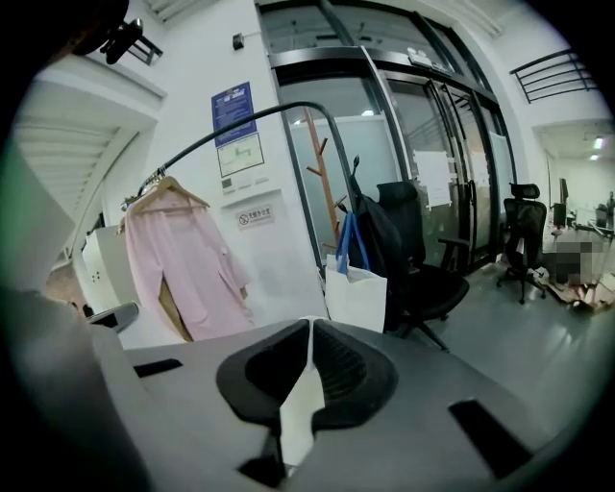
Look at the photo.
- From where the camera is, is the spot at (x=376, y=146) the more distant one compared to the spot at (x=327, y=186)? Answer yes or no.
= yes
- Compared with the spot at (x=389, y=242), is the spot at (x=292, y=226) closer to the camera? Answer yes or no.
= no
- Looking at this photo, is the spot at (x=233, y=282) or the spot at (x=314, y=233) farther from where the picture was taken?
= spot at (x=314, y=233)
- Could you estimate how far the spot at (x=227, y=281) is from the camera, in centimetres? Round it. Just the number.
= 70
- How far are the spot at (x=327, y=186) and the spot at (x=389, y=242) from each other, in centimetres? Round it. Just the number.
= 48
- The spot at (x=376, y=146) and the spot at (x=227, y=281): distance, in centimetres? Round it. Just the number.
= 156
